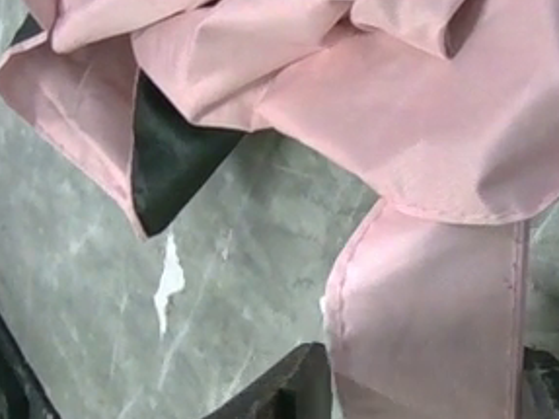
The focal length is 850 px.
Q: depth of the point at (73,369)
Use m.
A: 0.383
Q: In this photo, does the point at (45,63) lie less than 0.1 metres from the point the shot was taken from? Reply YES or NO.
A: NO
